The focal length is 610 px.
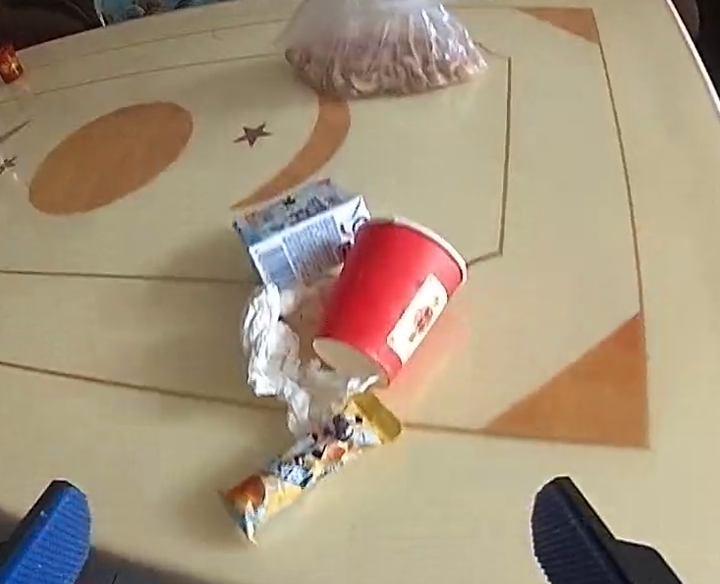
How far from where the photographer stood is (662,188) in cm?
43.7

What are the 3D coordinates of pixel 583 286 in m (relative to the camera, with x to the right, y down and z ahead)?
(0.152, -0.005, 0.391)

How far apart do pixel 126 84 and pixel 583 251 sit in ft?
2.021

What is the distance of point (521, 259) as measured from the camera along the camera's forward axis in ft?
1.367

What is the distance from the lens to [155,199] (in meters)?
0.543

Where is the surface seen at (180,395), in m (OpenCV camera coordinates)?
(-0.122, 0.070, 0.393)

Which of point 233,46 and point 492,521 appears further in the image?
point 233,46

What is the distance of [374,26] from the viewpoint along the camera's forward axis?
54.1 centimetres

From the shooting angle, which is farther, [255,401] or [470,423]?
[255,401]

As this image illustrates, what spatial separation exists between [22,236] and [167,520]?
0.381 m

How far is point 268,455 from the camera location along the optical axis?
1.159 ft

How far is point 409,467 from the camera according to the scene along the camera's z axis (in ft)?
1.095

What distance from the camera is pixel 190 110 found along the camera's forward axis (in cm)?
64.3

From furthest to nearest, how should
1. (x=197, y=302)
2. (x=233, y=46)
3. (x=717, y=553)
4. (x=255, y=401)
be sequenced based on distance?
(x=233, y=46), (x=197, y=302), (x=255, y=401), (x=717, y=553)

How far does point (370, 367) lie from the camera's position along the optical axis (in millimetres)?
337

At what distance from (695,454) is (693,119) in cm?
33.5

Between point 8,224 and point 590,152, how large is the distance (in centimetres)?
58.8

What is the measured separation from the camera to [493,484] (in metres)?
0.318

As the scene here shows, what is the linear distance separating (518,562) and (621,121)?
1.296 feet

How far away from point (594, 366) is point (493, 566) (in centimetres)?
13.8

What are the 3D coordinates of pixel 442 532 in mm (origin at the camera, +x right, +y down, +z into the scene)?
(46, 129, 305)

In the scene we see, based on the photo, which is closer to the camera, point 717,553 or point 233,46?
point 717,553

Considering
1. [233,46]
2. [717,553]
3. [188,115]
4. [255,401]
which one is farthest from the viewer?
[233,46]
